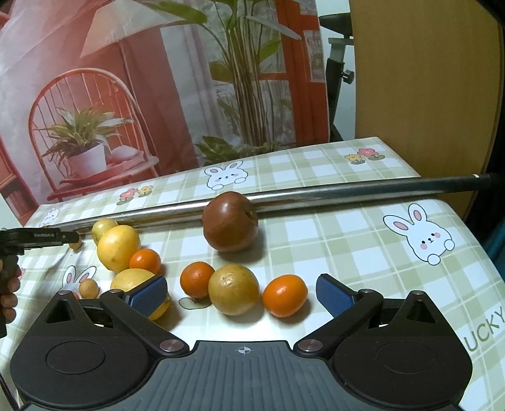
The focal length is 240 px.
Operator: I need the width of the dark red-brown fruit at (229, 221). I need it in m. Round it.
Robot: 0.06
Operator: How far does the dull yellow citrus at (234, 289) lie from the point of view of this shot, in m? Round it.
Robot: 0.19
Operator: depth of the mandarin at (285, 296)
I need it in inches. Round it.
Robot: 7
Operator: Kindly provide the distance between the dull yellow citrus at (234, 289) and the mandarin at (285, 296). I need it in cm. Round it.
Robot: 4
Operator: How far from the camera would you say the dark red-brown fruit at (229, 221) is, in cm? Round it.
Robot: 23
